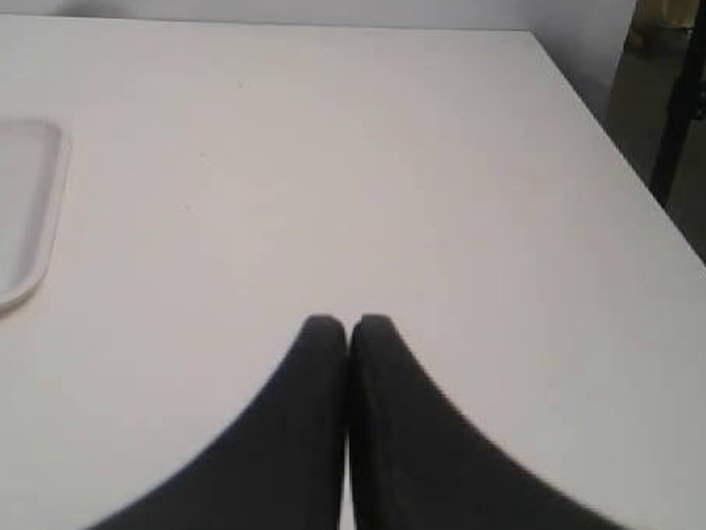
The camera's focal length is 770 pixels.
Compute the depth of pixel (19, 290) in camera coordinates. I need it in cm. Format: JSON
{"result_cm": 39.0}
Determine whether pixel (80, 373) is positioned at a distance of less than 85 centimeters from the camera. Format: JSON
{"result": true}
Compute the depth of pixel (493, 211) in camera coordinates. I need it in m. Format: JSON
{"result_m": 0.498}
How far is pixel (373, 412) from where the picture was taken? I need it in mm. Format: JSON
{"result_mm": 89}
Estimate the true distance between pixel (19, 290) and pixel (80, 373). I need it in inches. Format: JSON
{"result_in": 2.6}
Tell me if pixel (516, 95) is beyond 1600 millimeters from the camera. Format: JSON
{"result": false}
